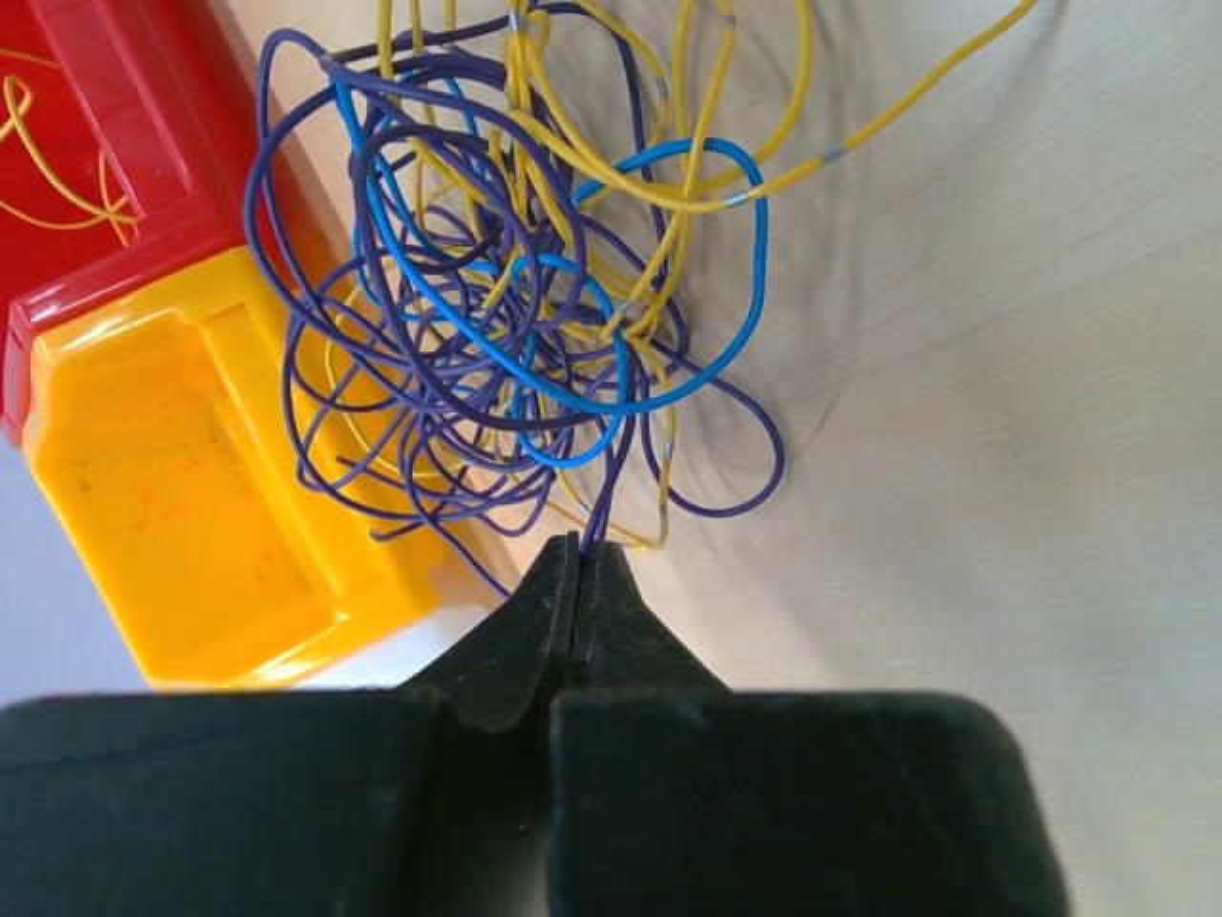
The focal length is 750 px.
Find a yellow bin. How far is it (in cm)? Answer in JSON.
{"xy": [239, 581], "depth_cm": 34.2}
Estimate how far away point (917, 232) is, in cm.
12.3
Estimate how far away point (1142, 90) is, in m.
0.10
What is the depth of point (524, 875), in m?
0.07
